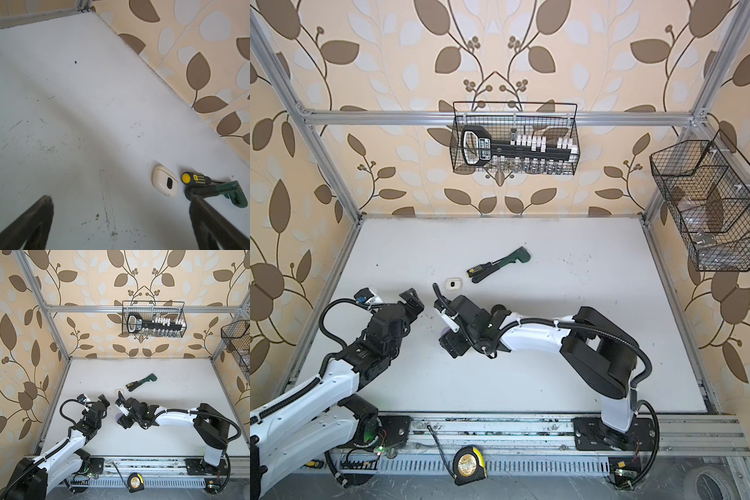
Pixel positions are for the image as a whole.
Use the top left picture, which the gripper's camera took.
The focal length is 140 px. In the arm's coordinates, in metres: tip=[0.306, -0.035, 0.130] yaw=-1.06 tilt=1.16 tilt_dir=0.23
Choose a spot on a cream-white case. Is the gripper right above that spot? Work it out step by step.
Cream-white case: at (164, 181)
Where the gripper would land: (69, 217)
Gap right in the picture ~ 0.152 m
Gap up in the picture ~ 0.054 m
Picture right, in the arm's axes = (cos(yaw), sin(yaw)) = (cos(-1.06), sin(-1.06)) = (0.489, -0.872)
Picture up, in the arm's axes = (-sin(yaw), cos(yaw)) = (0.872, 0.489)
Move = gap right * picture right + gap up * picture up = 0.152 * (0.489, -0.872) + 0.054 * (0.872, 0.489) = (0.121, -0.106) m
Goal = tip + move = (0.306, -0.035) + (0.121, -0.106) = (0.427, -0.141) m
Length of the move = sqrt(0.121**2 + (-0.106)**2) = 0.161 m
Lined up (within 0.02 m)? 0.161 >= 0.02, so no
